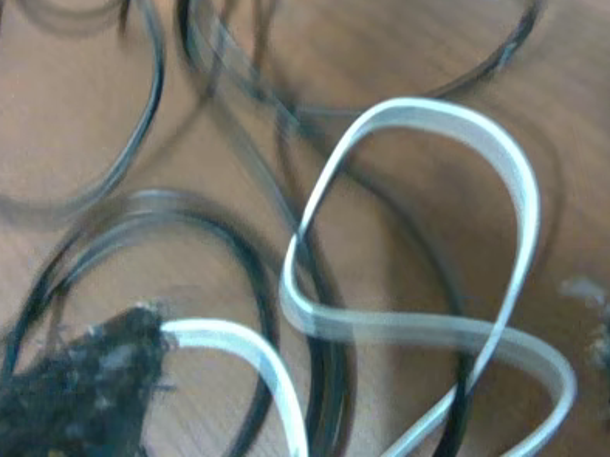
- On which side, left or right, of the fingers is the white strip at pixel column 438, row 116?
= right
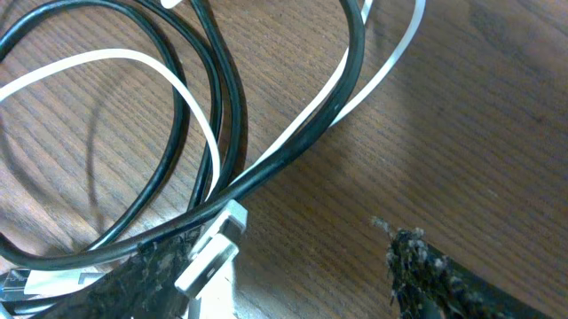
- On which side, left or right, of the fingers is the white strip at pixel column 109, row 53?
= left
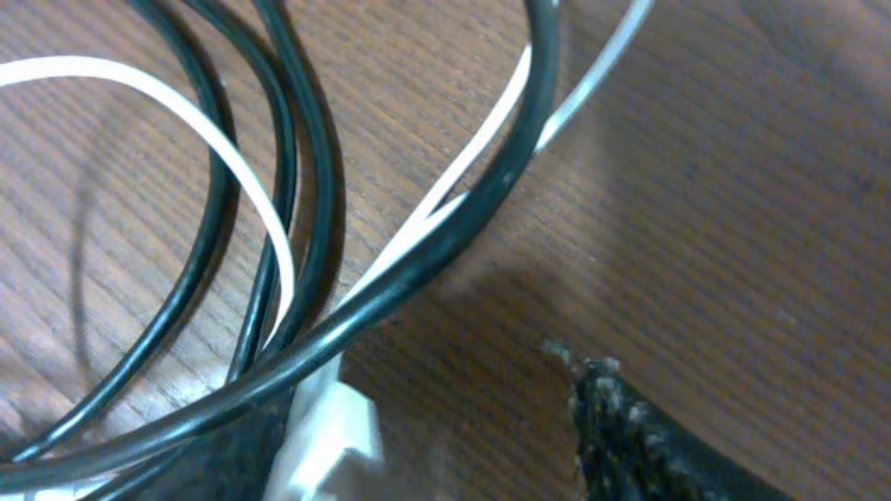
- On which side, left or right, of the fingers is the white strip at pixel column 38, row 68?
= left
